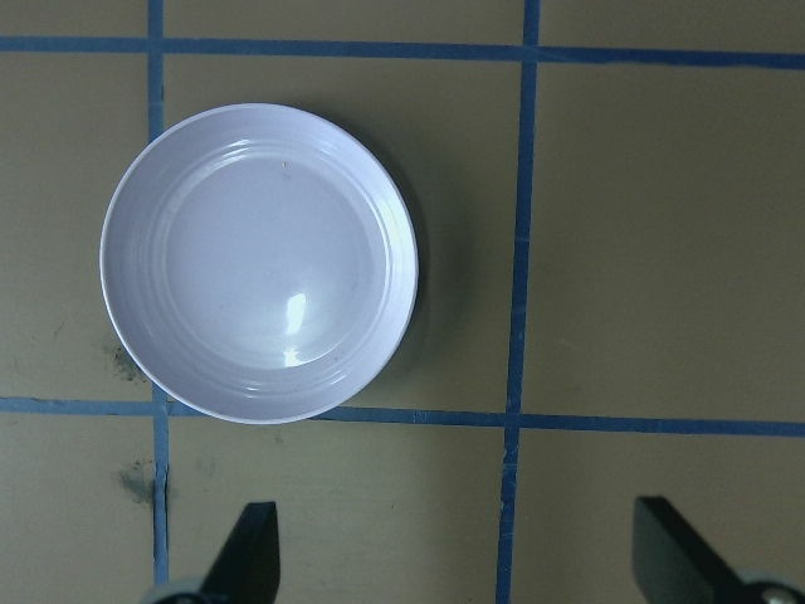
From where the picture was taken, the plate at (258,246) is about 0.385 m away.
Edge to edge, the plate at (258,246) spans 0.200 m.
